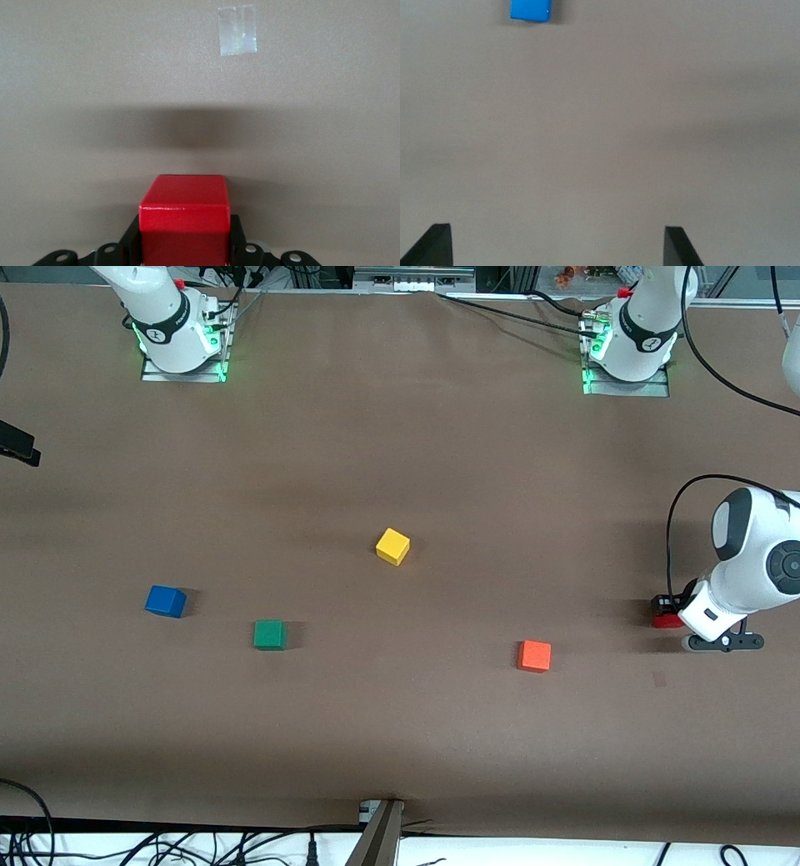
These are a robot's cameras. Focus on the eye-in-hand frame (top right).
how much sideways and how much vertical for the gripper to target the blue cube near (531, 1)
5.4 cm to the left and 15.6 cm up.
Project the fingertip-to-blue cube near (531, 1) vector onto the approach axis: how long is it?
31.9 cm.
